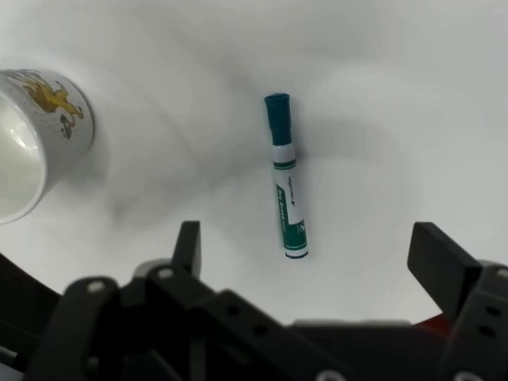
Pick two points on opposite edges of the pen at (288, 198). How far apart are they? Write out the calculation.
True size ≈ 13.5 cm
Edge pixels: (275, 93), (296, 259)
Size in pixels = √((296 − 275)² + (259 − 93)²) = 167 px
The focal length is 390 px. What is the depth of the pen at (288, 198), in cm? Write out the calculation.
Depth = focal length × true size / size in pixels = 390 × 13.5 / 167 = 31.5 cm
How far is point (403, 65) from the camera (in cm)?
26.9
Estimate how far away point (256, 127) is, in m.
0.296
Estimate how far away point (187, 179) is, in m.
0.319
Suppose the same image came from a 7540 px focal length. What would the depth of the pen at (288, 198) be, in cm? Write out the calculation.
Depth = focal length × true size / size in pixels = 7540 × 13.5 / 167 = 609.5 cm
